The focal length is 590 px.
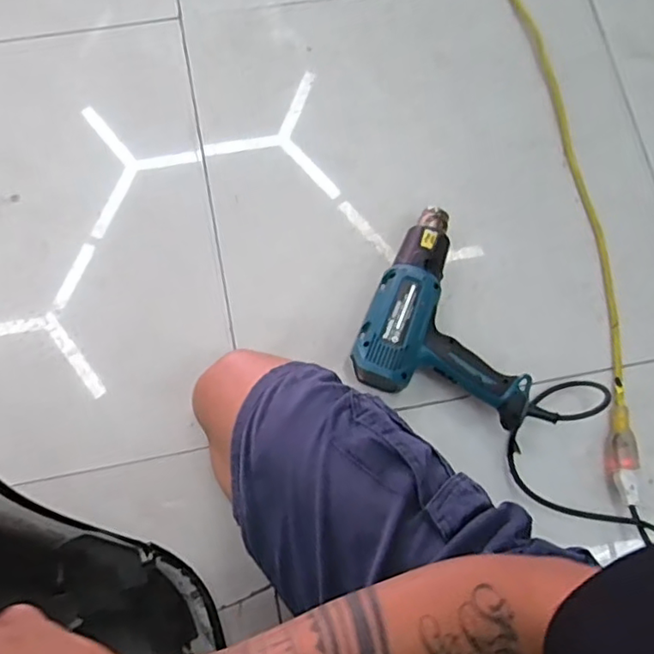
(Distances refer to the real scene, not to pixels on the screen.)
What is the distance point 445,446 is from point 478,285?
20.9 centimetres

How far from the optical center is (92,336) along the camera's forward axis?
0.715 meters

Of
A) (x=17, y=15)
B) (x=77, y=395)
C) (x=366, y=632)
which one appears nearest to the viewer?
(x=366, y=632)

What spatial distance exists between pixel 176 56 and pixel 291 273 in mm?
351

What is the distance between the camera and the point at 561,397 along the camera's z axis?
74.8cm

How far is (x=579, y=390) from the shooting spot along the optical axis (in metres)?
0.728

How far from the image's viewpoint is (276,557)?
1.659 ft

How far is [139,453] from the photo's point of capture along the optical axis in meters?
0.694

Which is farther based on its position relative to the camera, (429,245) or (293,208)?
(293,208)

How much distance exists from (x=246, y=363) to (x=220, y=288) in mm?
159

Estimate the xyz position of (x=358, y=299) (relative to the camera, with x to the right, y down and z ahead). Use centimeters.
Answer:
(4.0, -3.6, 75.9)

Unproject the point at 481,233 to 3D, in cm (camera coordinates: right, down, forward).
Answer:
(20.2, -12.3, 77.2)

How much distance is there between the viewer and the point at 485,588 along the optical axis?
310 millimetres

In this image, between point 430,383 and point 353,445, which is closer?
point 353,445

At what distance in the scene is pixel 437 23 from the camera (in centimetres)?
82.7

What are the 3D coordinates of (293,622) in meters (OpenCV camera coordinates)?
(-0.018, 0.159, 0.318)

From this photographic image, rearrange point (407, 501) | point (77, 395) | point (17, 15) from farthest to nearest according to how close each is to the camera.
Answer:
1. point (17, 15)
2. point (77, 395)
3. point (407, 501)

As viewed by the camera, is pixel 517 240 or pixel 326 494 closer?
pixel 326 494

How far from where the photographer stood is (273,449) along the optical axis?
0.521m

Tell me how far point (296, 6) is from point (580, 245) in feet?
1.708

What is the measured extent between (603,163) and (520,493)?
466 mm

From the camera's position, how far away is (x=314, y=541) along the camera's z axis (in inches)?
18.73

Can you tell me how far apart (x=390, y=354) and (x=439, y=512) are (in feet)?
0.783
